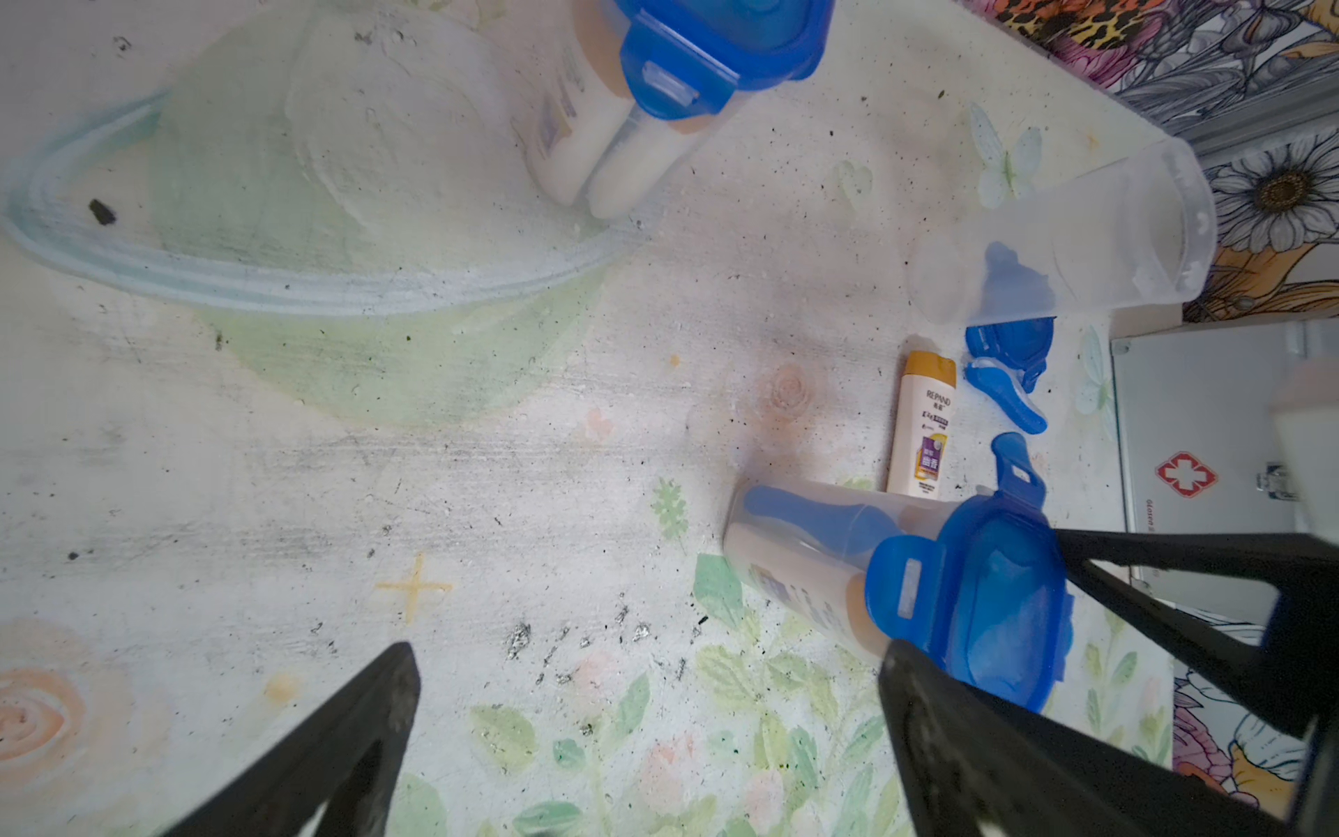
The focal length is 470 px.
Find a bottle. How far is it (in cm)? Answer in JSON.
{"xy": [927, 390], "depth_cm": 34.3}
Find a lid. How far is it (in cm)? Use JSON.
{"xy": [704, 50], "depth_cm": 12.9}
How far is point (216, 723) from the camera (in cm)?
19.7
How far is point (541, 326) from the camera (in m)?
0.25
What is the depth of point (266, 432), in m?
0.20
